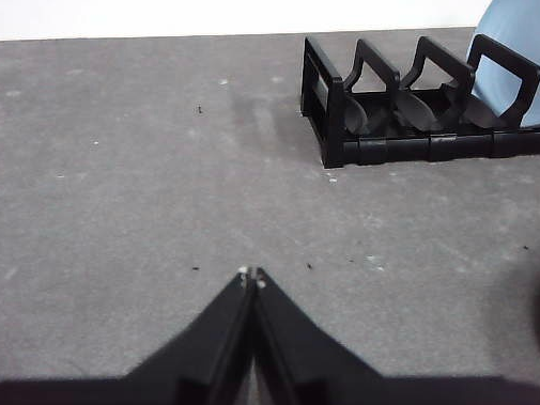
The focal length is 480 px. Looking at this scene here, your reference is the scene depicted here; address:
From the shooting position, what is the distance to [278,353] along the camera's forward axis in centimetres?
8.7

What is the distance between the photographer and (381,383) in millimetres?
58

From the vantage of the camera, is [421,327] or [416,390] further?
[421,327]

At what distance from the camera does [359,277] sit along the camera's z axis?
309mm

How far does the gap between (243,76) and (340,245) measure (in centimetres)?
32.3

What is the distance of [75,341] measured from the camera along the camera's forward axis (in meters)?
0.264

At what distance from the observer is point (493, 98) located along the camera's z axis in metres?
0.457

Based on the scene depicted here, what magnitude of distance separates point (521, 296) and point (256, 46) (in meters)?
0.501

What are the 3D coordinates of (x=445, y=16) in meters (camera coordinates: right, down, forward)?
(0.281, -0.299, 0.784)

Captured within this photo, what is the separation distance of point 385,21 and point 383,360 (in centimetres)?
64.9

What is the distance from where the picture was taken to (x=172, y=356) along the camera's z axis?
0.085 m

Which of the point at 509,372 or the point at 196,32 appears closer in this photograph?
the point at 509,372

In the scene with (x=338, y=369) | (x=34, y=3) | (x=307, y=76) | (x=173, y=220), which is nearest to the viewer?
(x=338, y=369)

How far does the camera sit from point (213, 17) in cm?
72.9

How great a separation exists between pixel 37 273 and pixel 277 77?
378 millimetres

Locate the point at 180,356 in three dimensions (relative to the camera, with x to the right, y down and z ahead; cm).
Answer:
(-1.6, 2.7, 8.5)

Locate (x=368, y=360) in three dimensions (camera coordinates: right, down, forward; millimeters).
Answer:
(51, 82, 259)

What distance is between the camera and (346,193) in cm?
38.4

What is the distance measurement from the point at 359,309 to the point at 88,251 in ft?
0.588

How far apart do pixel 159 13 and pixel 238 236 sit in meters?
0.505

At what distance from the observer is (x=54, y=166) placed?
409 mm

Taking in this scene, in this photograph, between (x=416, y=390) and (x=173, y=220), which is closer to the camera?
(x=416, y=390)

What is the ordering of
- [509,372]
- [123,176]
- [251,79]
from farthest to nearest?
[251,79] > [123,176] > [509,372]
